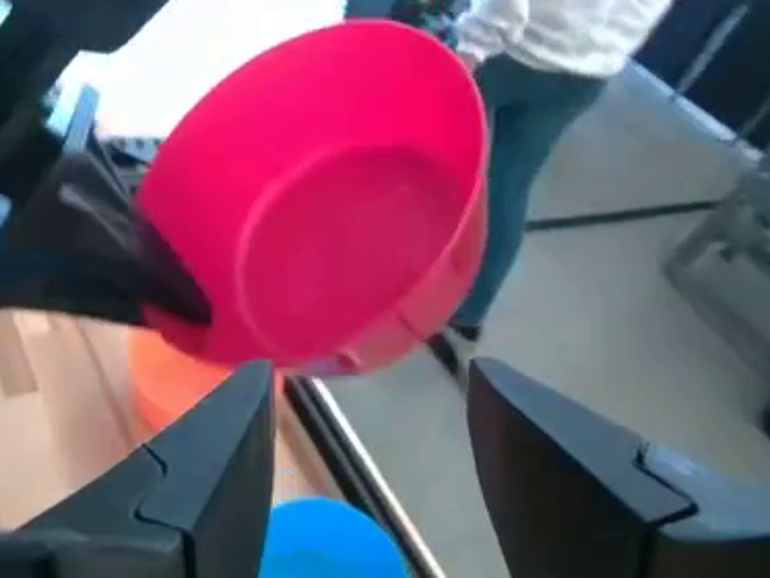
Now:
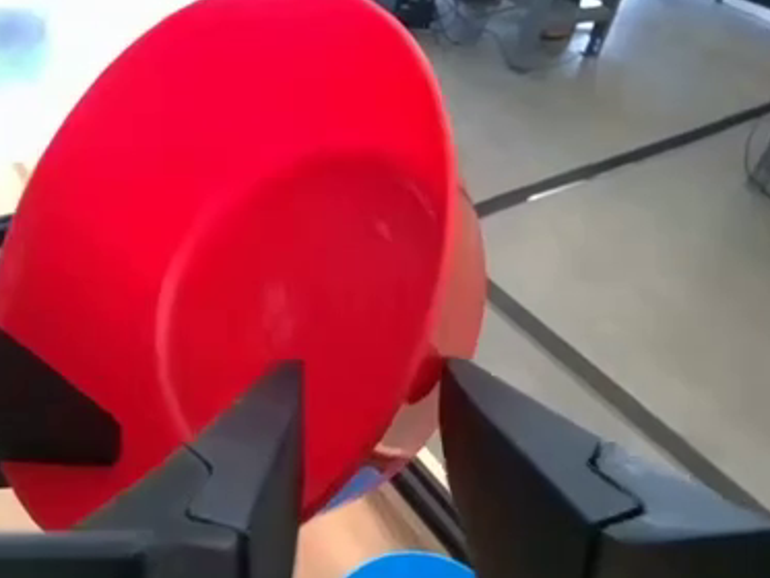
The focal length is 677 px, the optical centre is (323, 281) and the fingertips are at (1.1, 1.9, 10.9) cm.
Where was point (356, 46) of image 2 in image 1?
[431, 75]
